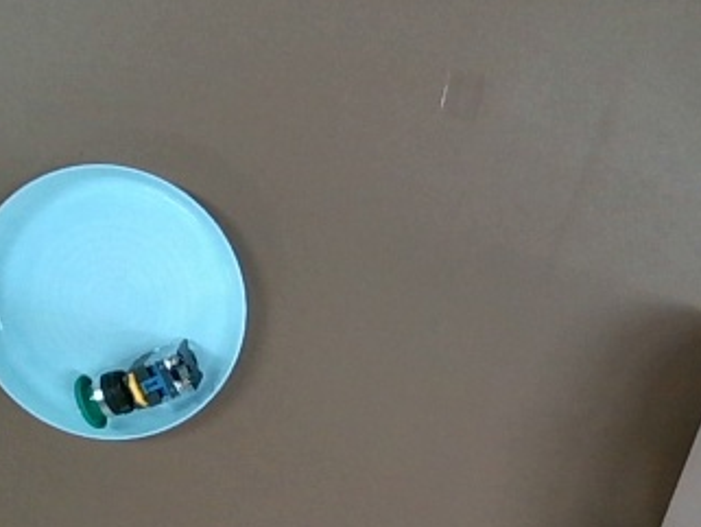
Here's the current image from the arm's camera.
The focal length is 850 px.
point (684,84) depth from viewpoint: 56cm.
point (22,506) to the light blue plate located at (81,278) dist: 17cm.
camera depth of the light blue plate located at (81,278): 57cm.
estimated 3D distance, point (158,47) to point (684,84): 34cm.
